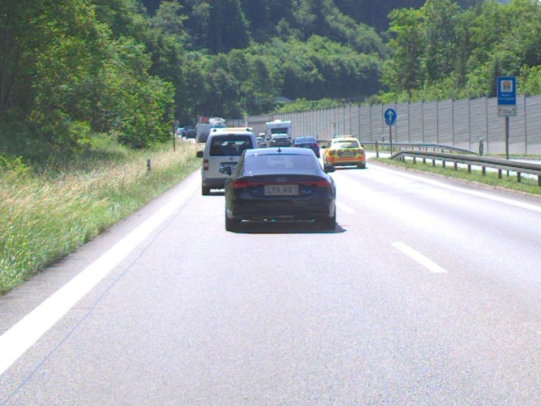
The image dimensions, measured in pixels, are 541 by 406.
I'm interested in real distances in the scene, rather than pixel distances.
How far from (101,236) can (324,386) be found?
17.6 meters

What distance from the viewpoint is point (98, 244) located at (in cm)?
2839

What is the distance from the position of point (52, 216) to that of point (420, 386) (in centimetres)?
1287

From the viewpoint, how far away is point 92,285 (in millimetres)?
20319

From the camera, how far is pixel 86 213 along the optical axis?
29.2 m

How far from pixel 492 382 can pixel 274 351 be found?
88.5 inches

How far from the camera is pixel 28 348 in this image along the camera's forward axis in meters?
14.1

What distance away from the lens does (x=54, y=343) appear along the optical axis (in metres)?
14.5

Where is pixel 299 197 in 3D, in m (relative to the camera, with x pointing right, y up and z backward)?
(0.47, 0.09, -31.18)

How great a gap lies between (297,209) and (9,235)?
372 inches

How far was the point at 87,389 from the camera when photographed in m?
11.8

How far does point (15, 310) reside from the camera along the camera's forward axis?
17.3 meters

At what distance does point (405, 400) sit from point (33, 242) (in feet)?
35.1

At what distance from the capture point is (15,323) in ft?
52.8

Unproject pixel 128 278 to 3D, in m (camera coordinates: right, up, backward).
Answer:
(-1.58, -0.83, -21.30)

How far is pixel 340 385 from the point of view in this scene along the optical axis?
11.9 metres

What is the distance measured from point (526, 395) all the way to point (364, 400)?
107 centimetres

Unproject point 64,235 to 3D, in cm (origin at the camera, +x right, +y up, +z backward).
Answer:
(-253, -39, -2349)
